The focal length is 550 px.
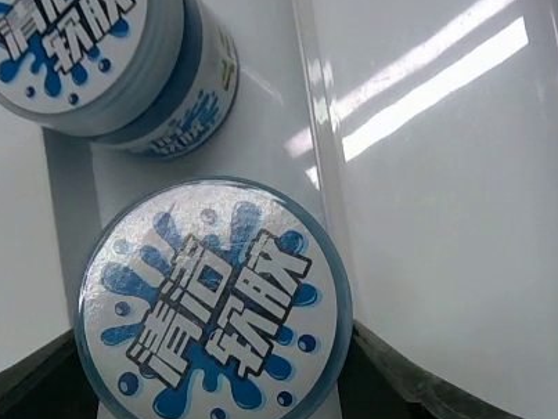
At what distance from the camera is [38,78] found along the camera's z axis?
0.516 ft

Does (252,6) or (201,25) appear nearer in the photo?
(201,25)

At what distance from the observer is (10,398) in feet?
0.280

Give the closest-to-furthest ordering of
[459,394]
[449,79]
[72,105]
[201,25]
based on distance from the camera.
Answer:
[459,394]
[72,105]
[201,25]
[449,79]

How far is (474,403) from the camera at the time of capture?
8.8 centimetres

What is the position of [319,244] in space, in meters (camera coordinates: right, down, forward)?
(0.008, 0.007, 0.111)

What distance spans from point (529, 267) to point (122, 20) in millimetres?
150

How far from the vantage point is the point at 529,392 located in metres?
0.185

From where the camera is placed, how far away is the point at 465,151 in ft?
0.645

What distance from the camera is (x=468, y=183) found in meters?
0.195

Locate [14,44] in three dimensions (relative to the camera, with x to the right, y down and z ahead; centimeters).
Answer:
(-7.8, -4.8, 16.0)

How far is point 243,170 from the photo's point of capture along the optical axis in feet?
0.704

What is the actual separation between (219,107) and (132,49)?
59 millimetres

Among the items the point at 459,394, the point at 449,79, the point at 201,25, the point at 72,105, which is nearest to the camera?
the point at 459,394

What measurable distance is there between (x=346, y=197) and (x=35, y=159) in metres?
0.137

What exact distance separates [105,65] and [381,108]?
99 millimetres

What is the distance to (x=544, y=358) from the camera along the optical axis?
18.5 centimetres

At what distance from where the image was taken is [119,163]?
227 millimetres

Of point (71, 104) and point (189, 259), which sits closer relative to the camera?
point (189, 259)

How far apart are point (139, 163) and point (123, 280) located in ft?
0.401

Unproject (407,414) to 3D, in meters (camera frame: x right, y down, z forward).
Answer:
(0.020, 0.032, 0.084)

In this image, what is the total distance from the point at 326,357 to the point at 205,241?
0.034 meters

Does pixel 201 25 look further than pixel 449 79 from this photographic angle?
No
